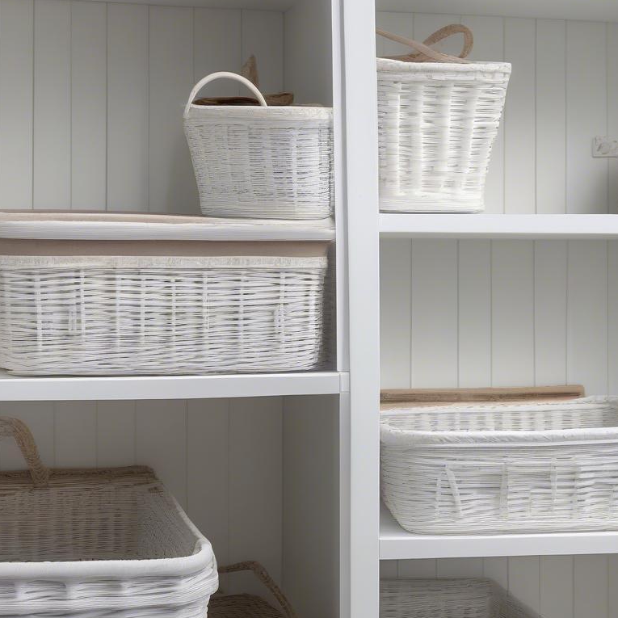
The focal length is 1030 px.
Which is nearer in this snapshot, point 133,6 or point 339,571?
point 339,571

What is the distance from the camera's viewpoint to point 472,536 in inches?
58.4

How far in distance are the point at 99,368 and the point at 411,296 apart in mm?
683

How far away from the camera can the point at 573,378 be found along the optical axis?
6.36 feet

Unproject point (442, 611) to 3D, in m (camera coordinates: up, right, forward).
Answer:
(-0.54, 0.24, 1.85)

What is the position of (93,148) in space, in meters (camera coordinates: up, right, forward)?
(0.28, -0.37, 1.78)

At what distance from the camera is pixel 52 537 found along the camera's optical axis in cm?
173

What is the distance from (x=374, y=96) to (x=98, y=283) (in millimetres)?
462

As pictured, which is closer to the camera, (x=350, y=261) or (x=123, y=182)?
(x=350, y=261)

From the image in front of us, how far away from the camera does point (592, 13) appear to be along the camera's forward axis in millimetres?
1852

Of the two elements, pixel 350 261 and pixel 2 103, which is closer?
pixel 350 261

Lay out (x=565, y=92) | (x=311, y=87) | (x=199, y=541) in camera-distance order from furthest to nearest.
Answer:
1. (x=565, y=92)
2. (x=311, y=87)
3. (x=199, y=541)

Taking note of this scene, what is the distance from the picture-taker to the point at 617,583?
197 centimetres

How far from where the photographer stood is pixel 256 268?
1436 millimetres

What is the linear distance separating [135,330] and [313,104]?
46 centimetres

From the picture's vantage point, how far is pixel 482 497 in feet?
4.88

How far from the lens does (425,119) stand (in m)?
1.50

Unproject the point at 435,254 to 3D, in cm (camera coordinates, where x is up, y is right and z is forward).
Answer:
(10, 23, 189)

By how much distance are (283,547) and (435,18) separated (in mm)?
1000

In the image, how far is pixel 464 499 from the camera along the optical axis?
1480 millimetres

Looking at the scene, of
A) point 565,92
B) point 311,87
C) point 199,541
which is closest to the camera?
point 199,541

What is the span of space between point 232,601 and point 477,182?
0.85 m

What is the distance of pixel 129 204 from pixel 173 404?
36 cm
